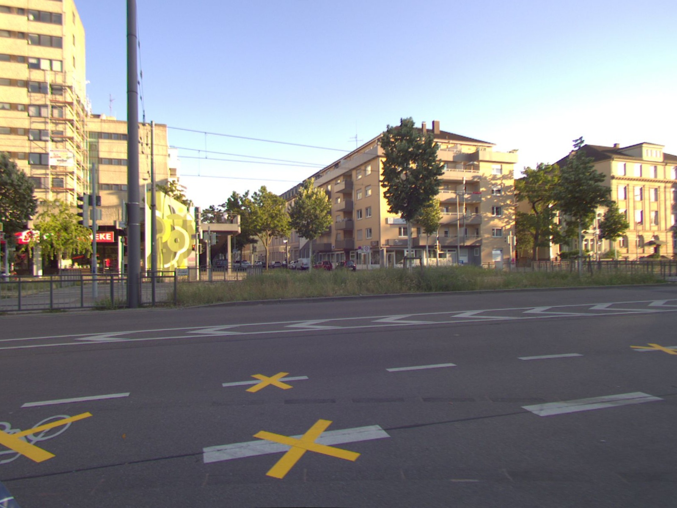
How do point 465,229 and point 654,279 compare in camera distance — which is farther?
point 465,229

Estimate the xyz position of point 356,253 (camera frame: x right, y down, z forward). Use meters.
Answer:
(2.15, -0.07, 53.13)

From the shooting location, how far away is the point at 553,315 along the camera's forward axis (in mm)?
9759

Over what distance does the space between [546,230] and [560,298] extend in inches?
1981

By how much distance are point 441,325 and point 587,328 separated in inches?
101

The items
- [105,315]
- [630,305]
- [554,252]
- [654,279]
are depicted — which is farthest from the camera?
[554,252]

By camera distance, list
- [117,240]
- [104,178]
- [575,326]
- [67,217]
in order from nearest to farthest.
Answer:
1. [575,326]
2. [67,217]
3. [117,240]
4. [104,178]

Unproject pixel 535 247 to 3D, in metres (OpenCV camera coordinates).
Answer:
(26.15, -0.93, 58.59)

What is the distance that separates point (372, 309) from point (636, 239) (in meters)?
75.7

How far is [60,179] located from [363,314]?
5170cm

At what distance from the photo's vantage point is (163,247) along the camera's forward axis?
4064 centimetres

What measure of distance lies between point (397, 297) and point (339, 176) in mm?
53026

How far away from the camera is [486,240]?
57.5 m

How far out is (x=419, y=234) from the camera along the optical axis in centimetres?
5575

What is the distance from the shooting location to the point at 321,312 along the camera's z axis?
1037cm

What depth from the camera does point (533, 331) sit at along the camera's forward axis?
7.80 metres

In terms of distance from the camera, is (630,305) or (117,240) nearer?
(630,305)

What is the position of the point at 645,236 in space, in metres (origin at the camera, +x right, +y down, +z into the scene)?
(48.55, -2.78, 71.13)

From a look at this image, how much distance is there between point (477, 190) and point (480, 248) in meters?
7.58

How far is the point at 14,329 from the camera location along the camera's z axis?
8.13 meters

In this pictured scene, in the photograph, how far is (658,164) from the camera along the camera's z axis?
72.8 metres

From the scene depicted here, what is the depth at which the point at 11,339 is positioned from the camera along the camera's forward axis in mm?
7230

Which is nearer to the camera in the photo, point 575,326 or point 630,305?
point 575,326
